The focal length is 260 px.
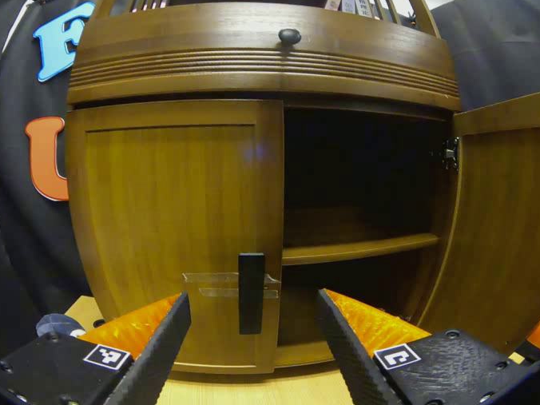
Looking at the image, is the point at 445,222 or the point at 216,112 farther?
the point at 445,222

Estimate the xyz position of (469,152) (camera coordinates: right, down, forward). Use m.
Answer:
(0.285, -0.072, 0.276)

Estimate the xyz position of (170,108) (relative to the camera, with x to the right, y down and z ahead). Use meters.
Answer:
(-0.109, -0.116, 0.247)

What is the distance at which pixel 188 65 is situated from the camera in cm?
23.6

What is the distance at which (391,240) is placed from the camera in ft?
1.191

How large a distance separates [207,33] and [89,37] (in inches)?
6.54

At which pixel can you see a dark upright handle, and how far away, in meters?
(251, 281), 0.291 meters

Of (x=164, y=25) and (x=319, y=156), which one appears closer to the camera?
(x=164, y=25)

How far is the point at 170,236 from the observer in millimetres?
293

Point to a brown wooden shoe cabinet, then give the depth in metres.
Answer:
(263, 61), 0.249 metres

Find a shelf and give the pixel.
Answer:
(359,248)

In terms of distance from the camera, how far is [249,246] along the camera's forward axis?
314 mm

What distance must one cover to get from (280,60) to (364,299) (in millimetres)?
636

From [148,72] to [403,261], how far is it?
22.22 inches

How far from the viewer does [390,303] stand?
19.70 inches

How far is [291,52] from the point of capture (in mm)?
252

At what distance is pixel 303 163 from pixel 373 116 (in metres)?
0.299

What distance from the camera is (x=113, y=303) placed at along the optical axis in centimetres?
30.4

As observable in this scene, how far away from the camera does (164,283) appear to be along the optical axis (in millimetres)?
309

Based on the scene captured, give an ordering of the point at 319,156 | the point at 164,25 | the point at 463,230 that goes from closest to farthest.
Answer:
the point at 164,25, the point at 463,230, the point at 319,156
